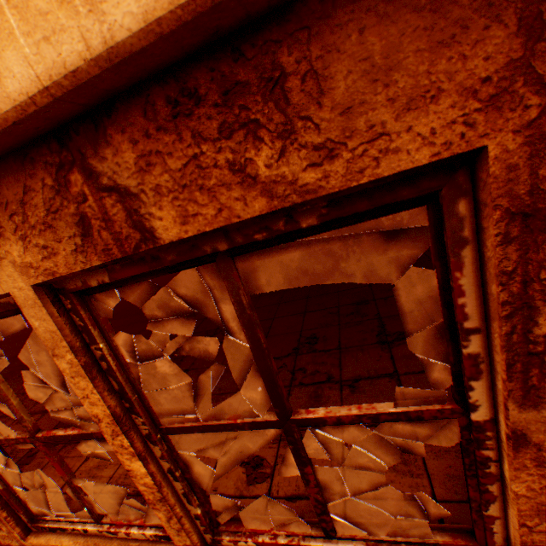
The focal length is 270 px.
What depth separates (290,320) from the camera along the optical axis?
4.44 metres

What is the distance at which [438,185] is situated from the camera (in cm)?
64

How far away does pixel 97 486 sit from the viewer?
2.58 metres

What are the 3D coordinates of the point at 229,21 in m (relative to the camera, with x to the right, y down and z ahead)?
(-0.08, -0.48, 0.52)

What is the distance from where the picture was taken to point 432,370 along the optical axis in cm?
261

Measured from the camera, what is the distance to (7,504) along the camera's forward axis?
176 cm

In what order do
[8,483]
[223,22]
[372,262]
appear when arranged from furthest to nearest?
[372,262] → [8,483] → [223,22]

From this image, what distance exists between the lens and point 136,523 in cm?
158

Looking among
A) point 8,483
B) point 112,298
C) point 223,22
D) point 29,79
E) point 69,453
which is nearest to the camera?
point 223,22

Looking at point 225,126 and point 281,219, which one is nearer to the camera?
point 225,126

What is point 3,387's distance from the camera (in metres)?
1.37

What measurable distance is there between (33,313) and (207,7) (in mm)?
1113

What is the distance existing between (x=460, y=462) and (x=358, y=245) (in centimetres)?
569

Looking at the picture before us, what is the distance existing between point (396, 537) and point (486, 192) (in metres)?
1.43

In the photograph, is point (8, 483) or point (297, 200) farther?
point (8, 483)

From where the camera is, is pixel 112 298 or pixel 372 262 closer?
pixel 372 262

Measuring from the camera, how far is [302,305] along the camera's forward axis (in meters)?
4.80

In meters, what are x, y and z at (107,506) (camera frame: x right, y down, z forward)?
(-1.43, 2.01, 2.36)

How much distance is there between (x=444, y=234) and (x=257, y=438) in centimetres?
251

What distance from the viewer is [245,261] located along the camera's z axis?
9086 millimetres

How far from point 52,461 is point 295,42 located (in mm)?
2207

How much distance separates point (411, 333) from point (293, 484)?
2.06m

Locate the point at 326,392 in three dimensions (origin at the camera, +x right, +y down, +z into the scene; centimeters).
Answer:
(54, 121, 278)
